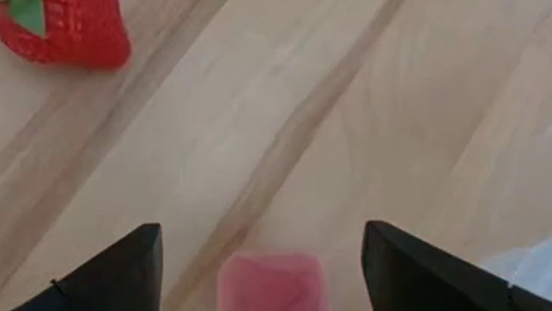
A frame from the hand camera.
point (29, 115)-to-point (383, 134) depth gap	39 millimetres
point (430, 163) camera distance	171 millimetres
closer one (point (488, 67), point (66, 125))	Point (66, 125)
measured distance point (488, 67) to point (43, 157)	151 millimetres
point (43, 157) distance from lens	127 millimetres
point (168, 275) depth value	137 millimetres
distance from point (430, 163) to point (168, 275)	93 millimetres
